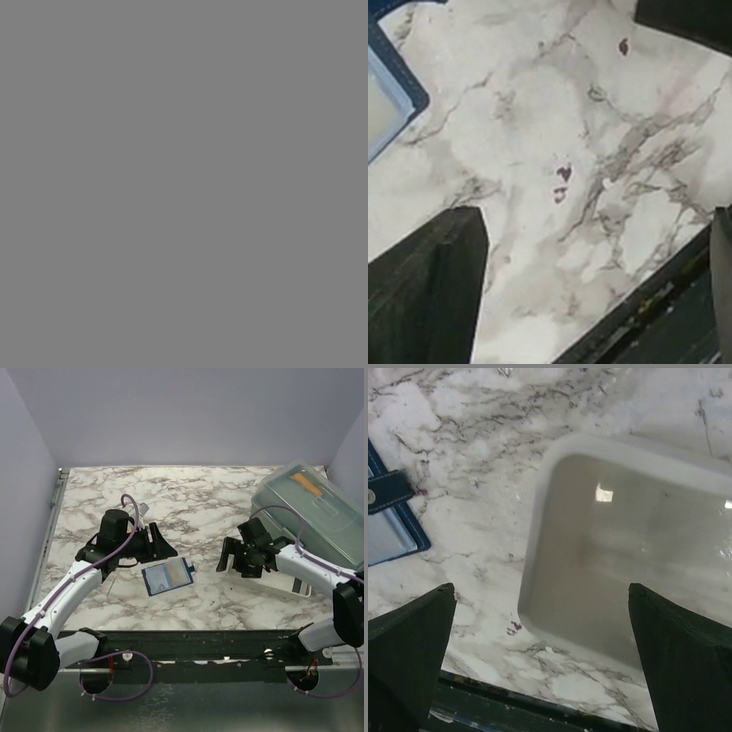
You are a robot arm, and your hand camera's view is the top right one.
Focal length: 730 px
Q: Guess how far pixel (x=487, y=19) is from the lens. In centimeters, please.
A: The depth is 33.6 centimetres.
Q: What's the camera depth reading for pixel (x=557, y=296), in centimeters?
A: Somewhere near 39.4 centimetres.
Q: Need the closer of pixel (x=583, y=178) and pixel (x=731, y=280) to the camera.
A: pixel (x=731, y=280)
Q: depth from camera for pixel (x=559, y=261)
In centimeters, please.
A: Estimated at 39.1 centimetres.
